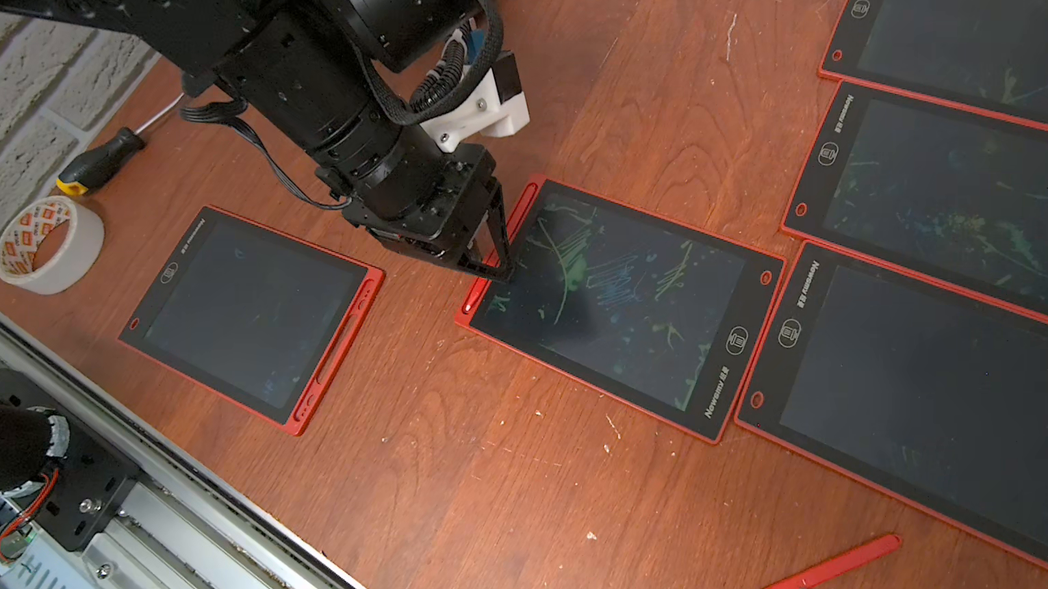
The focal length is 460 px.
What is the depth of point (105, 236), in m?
0.443
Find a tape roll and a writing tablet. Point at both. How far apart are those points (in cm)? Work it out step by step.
Tape roll: pixel (48, 213), depth ~ 44.4 cm
Writing tablet: pixel (632, 301), depth ~ 34.8 cm
Difference in the image plane ~ 56.4 cm
Depth difference = 44.4 - 34.8 = 9.6 cm
Distance = sqrt(difference in the image plane**2 + depth difference**2) = sqrt(56.4**2 + 9.6**2) = 57.2 cm
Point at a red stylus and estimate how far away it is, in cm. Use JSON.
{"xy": [851, 560], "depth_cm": 28.0}
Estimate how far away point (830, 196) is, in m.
0.350
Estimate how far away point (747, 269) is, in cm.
34.2
